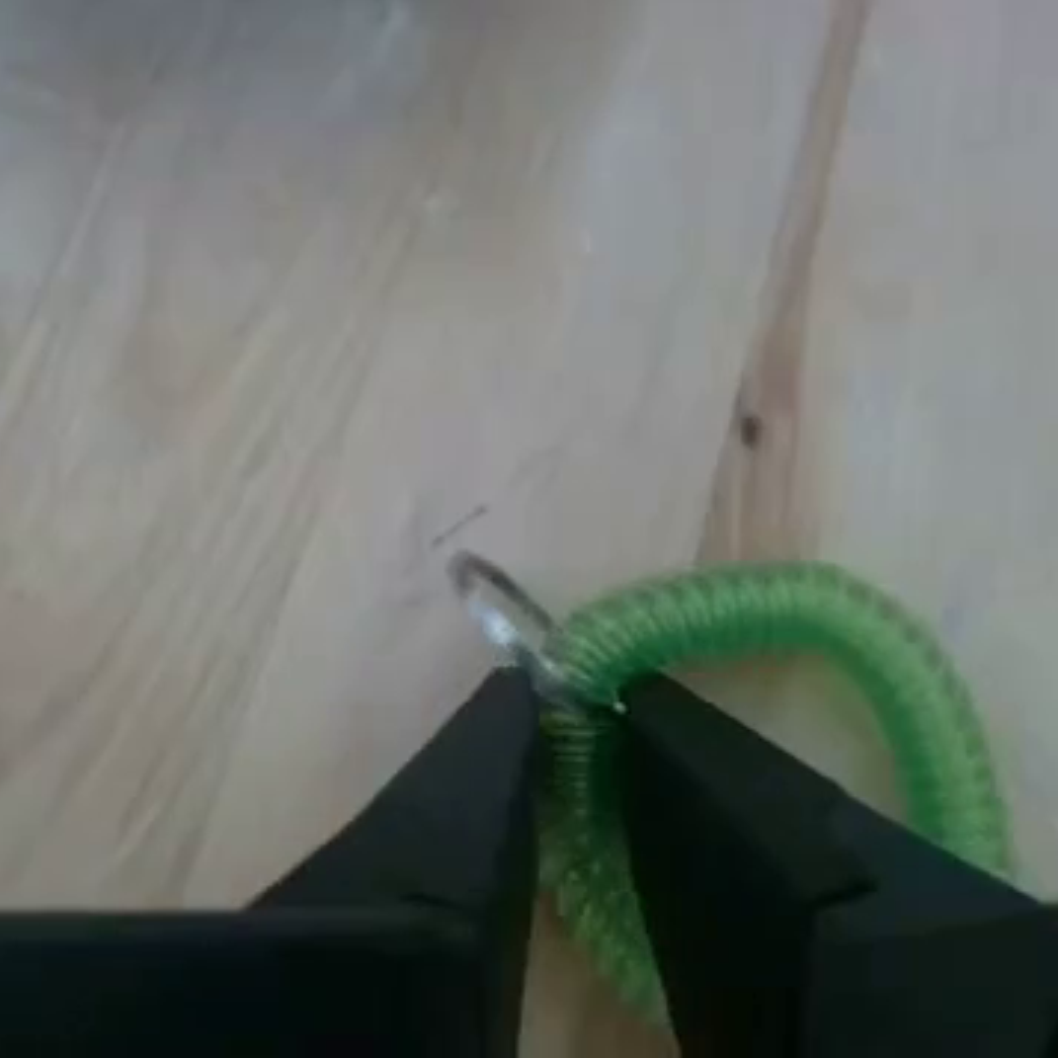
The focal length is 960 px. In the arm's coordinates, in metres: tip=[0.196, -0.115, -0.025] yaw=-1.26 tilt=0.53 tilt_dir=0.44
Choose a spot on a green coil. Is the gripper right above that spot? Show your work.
Green coil: pixel (736, 611)
Going straight down, the gripper lands at: (564, 701)
Gap right in the image ~ 0.019 m
Gap up in the image ~ 0.010 m
Image right, in the arm's axes = (cos(yaw), sin(yaw)) = (cos(-1.26), sin(-1.26)) = (0.306, -0.952)
Image up, in the arm's axes = (-sin(yaw), cos(yaw)) = (0.952, 0.306)
Move = gap right * image right + gap up * image up = 0.019 * (0.306, -0.952) + 0.010 * (0.952, 0.306) = (0.015, -0.015) m
Target = tip + move = (0.196, -0.115) + (0.015, -0.015) = (0.211, -0.130) m
Length of the move = sqrt(0.015**2 + (-0.015)**2) = 0.021 m
Lined up (within 0.02 m)? 0.021 >= 0.02, so no
